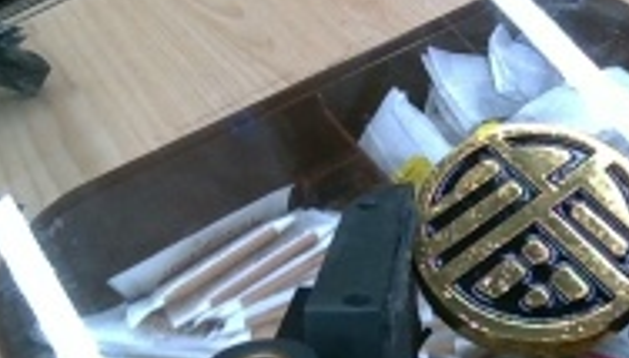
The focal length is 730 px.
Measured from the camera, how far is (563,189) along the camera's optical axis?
0.300ft

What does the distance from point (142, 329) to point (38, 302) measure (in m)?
0.031

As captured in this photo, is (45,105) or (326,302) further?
(45,105)

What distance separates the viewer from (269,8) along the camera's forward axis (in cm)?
43.0

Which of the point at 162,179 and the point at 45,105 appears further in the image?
the point at 45,105

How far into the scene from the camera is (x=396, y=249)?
8.4cm

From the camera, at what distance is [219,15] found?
1.419ft

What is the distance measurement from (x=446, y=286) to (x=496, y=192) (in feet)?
0.048

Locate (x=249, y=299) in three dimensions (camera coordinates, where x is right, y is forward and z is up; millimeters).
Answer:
(-20, 252, -40)

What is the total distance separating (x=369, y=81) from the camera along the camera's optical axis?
0.290 m

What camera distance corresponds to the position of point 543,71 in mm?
297

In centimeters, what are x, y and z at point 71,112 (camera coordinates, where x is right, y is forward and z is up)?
(-11.7, 39.6, 3.3)

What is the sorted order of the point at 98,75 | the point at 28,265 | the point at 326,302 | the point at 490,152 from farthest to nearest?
1. the point at 98,75
2. the point at 28,265
3. the point at 490,152
4. the point at 326,302

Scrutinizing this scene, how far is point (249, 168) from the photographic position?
28.5cm

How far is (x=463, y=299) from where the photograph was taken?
0.290ft

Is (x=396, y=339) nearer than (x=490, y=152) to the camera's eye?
Yes

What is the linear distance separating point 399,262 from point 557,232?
22mm

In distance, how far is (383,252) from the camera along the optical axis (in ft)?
0.273

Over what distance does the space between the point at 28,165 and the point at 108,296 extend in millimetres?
139

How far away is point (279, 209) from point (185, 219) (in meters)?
0.034

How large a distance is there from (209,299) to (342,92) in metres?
0.092

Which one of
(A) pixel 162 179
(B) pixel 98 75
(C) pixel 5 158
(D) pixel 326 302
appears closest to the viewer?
(D) pixel 326 302

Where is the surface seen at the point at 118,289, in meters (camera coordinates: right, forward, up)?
(-0.063, 0.261, -0.037)
